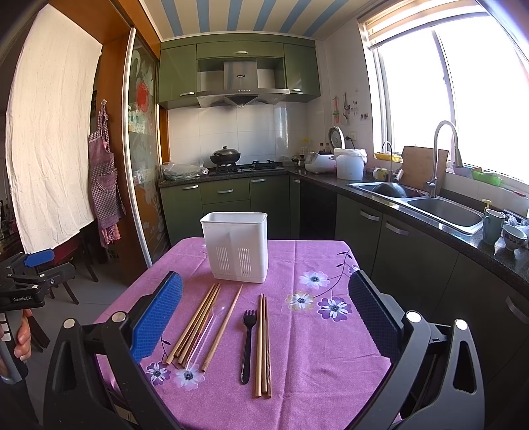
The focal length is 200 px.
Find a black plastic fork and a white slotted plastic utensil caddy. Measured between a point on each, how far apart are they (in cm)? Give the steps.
Black plastic fork: at (248, 344), depth ≈ 29.8 cm
White slotted plastic utensil caddy: at (234, 246), depth ≈ 43.9 cm
Offset across the image ≈ 15.7 cm
Depth offset = 43.9 - 29.8 = 14.1 cm
Distance = sqrt(offset across the image^2 + depth offset^2) = sqrt(15.7^2 + 14.1^2) = 21.1 cm
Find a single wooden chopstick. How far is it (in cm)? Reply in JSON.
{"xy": [222, 329], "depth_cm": 33.0}
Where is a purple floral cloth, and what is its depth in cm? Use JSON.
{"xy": [331, 347], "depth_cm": 27.7}
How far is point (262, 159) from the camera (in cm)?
240.3
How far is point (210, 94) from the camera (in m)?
1.65
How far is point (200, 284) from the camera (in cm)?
46.9
